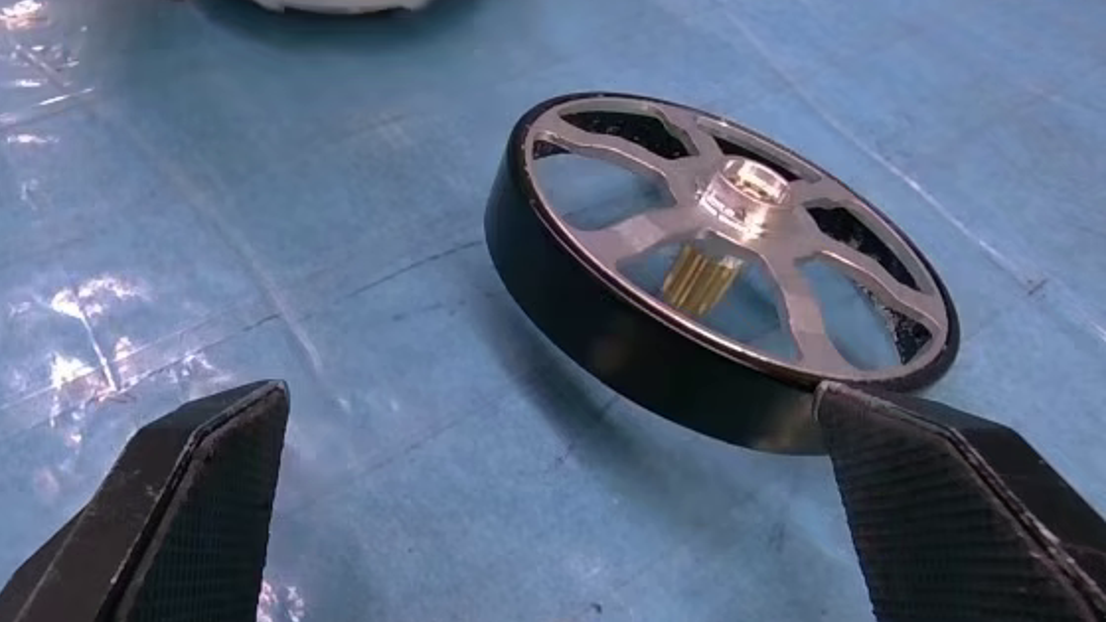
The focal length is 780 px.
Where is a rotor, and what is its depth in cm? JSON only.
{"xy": [723, 273], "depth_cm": 14.1}
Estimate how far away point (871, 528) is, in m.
0.089
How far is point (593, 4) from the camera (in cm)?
23.2
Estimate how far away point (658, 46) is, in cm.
22.2
